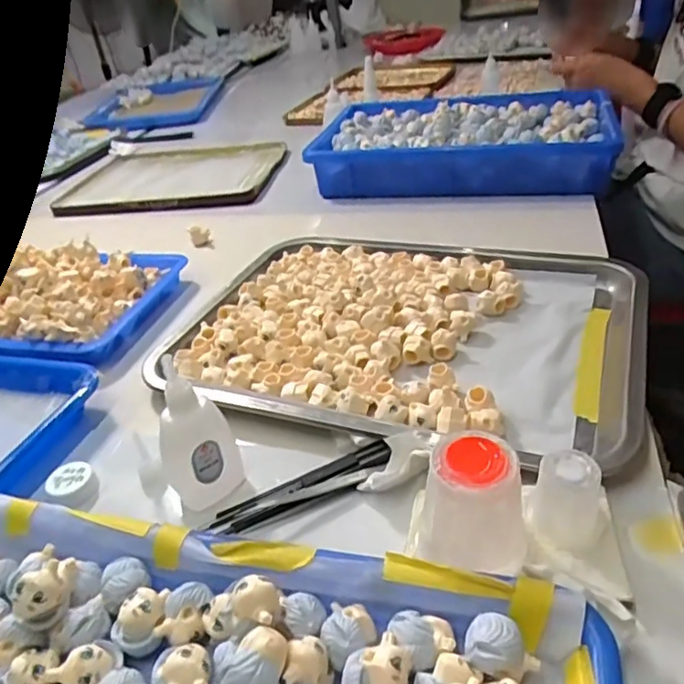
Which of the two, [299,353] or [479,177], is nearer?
[299,353]

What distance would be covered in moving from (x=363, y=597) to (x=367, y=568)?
1.4cm

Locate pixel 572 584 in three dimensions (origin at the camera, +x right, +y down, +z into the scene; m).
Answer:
(0.102, 0.107, 0.261)

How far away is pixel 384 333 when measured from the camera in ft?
1.485

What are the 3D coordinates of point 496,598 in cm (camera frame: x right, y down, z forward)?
(6.7, 11.1, 25.5)

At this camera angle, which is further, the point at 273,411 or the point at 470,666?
the point at 273,411

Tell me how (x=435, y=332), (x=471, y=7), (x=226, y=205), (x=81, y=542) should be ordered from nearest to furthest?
(x=81, y=542) < (x=435, y=332) < (x=226, y=205) < (x=471, y=7)

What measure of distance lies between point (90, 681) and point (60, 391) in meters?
0.248

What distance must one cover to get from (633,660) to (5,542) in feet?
1.041

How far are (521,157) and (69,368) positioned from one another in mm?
507

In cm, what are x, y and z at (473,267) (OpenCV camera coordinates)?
(11.6, -6.6, 52.1)

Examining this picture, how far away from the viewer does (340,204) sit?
752 millimetres

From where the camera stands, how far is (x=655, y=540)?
0.981 feet

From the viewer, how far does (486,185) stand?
0.693 m

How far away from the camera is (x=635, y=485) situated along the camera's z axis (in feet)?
1.097

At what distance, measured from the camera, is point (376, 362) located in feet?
1.374

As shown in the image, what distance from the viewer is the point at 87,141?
1048 mm

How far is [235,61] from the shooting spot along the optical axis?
152.4cm

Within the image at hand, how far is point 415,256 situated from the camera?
0.549m

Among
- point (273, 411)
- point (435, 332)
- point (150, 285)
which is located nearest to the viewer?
point (273, 411)

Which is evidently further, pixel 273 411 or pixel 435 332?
pixel 435 332

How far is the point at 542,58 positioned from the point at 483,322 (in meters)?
0.941

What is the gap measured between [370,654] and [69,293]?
413 millimetres
